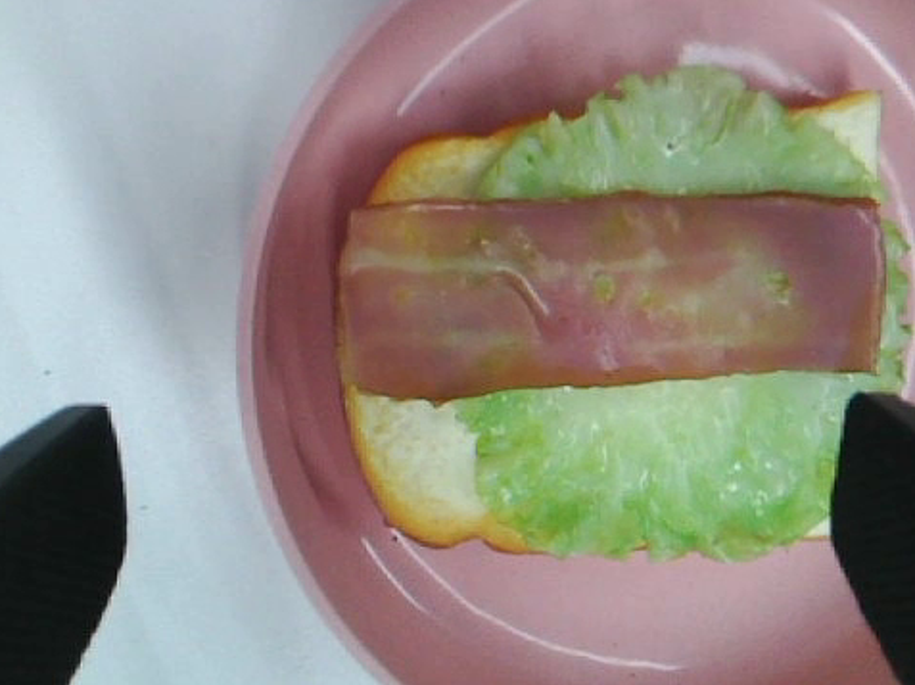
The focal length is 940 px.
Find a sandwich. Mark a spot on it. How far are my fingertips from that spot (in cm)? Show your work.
Where the fingertips would meet: at (477, 465), depth ≈ 12.1 cm
Sandwich: at (616, 315), depth ≈ 21.4 cm
Ahead = object depth - fingertip depth = 21.4 - 12.1 = 9.3 cm
Right of the fingertips ≈ 3.1 cm
Down from the fingertips ≈ -0.9 cm
Straight-line distance = sqrt(ahead^2 + right^2 + down^2) = sqrt(9.3^2 + 3.1^2 + (-0.9)^2) = 9.8 cm
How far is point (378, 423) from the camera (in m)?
0.217
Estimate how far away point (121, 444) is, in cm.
23.1
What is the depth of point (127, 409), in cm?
23.1
